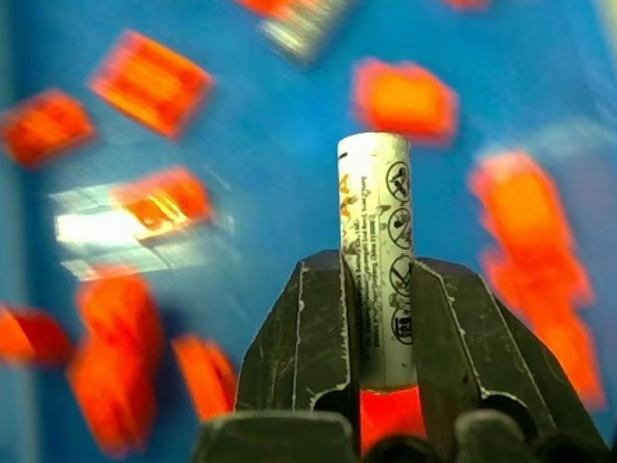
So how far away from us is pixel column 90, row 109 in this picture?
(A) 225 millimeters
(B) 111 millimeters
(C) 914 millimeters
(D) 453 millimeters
(A) 225 millimeters

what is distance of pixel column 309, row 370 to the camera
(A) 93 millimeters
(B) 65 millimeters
(B) 65 millimeters

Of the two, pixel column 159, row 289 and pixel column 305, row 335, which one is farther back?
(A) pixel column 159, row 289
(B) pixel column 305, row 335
(A) pixel column 159, row 289

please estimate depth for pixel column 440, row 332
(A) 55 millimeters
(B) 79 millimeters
(B) 79 millimeters

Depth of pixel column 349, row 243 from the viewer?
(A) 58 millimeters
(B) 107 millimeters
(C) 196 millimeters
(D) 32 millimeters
(B) 107 millimeters

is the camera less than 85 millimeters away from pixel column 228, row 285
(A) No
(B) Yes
(A) No

